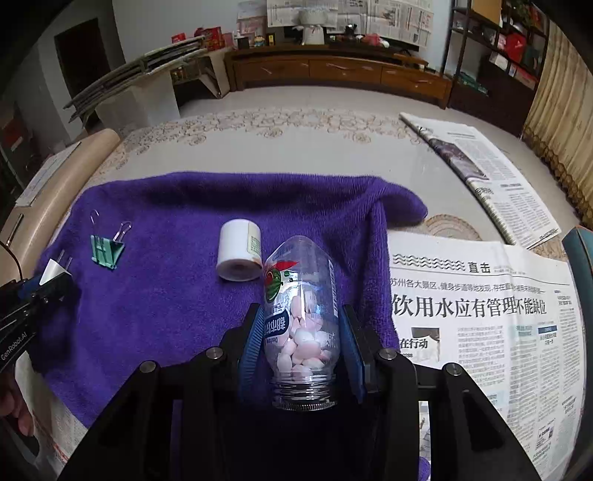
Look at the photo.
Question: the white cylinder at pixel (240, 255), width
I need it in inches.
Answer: That'd be about 1.1 inches.

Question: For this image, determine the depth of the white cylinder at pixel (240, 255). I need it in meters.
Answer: It's about 0.130 meters away.

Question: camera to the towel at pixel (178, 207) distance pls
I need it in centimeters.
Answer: Around 18.3 centimeters.

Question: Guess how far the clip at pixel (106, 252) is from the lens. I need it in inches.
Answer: Its depth is about 6.0 inches.

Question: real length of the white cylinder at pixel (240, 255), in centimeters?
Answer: Roughly 4.1 centimeters at its longest.

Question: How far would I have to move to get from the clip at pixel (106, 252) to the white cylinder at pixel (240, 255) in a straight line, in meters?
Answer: roughly 0.143 meters

